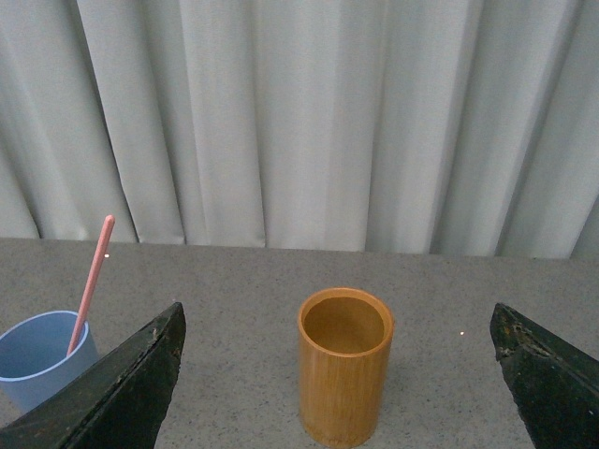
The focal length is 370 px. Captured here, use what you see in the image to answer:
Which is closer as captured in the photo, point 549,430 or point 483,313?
point 549,430

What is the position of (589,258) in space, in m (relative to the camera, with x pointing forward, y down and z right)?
(0.633, 0.051, 0.497)

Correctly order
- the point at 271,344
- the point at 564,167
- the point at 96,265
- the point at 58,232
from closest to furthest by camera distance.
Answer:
the point at 96,265 < the point at 271,344 < the point at 564,167 < the point at 58,232

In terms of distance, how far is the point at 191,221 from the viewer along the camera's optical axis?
631 millimetres

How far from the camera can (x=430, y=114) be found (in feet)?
1.70

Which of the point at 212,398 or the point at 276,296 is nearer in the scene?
the point at 212,398

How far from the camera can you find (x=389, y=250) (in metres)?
0.66

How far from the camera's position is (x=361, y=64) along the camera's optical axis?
480mm

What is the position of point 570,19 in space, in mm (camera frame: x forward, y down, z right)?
(458, -260, 335)

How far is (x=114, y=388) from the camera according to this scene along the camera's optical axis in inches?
2.71

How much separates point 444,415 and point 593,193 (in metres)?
0.42

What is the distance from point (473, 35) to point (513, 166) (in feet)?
0.65

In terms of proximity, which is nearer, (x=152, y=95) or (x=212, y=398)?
(x=212, y=398)

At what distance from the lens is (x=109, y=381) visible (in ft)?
0.23

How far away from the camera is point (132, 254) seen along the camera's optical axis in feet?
2.00

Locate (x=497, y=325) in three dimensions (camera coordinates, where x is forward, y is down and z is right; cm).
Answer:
(9.7, 2.5, 5.2)

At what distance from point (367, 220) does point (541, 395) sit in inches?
21.36

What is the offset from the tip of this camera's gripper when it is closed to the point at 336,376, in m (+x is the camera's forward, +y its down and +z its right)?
(0.194, 0.095, 0.021)

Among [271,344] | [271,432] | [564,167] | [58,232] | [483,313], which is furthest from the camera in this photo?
[58,232]

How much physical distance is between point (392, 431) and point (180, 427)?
8.15 inches

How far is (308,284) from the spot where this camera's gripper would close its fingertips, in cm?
45.1

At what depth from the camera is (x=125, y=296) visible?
1.729ft

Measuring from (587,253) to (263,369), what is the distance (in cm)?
58.5

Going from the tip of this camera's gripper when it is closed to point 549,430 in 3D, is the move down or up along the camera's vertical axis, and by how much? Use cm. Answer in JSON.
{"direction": "down", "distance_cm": 2.1}

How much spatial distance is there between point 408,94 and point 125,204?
471mm

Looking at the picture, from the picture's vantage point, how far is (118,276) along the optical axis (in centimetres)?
56.3

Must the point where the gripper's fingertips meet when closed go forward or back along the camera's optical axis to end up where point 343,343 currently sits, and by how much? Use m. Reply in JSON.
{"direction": "forward", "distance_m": 0.256}
